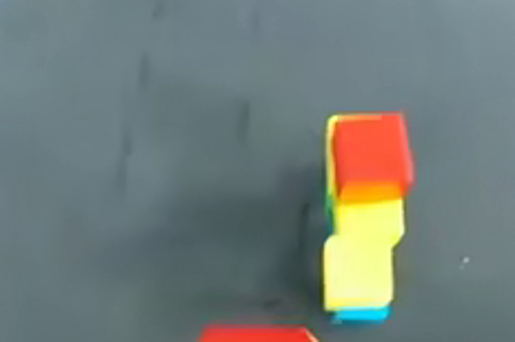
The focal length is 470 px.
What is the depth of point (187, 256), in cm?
30.2
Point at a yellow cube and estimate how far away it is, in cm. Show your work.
Pixel: (356, 265)
Opposite edges: (357, 238), (357, 307)
Apparent span = 307 - 238 = 69 px
Physical span ≈ 3.1 cm
Distance = focal length * physical span / apparent span = 470 * 3.1 / 69 = 21.1 cm
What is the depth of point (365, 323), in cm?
27.9
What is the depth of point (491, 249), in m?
0.286
